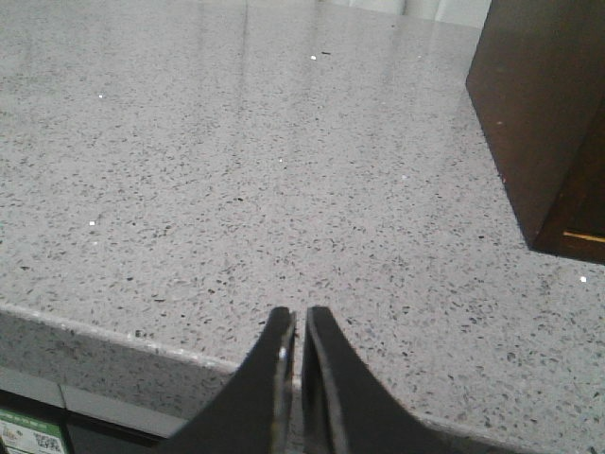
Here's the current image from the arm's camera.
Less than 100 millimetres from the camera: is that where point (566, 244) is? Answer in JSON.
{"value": false}
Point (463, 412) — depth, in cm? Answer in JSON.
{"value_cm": 14.6}
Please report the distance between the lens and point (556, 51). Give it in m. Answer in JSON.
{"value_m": 0.245}
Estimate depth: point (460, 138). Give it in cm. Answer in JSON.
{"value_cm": 31.1}
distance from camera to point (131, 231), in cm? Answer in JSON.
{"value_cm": 20.1}
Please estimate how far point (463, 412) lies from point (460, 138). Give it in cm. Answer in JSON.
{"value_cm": 20.5}
